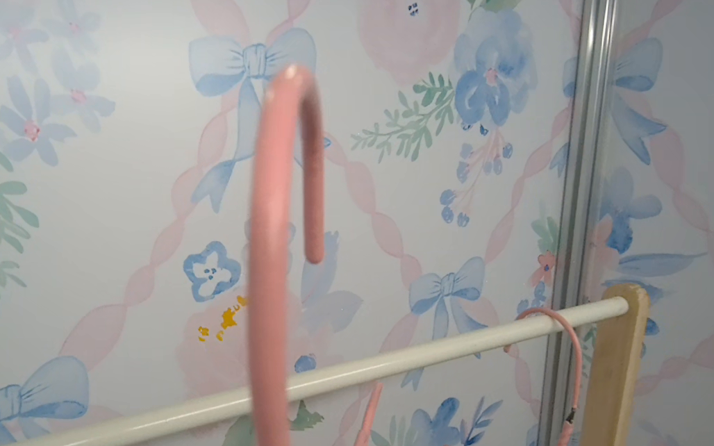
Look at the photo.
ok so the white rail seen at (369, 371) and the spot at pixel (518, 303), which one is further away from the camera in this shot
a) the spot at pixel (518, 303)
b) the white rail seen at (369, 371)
a
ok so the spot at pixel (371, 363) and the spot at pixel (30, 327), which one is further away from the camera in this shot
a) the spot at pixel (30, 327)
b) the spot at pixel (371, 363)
a
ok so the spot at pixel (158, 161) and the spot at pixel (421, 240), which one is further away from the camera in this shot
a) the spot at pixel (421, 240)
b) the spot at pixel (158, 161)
a
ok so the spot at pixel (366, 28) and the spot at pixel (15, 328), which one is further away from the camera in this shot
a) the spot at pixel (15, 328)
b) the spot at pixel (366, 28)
b
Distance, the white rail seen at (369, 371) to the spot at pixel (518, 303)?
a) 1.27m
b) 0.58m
b
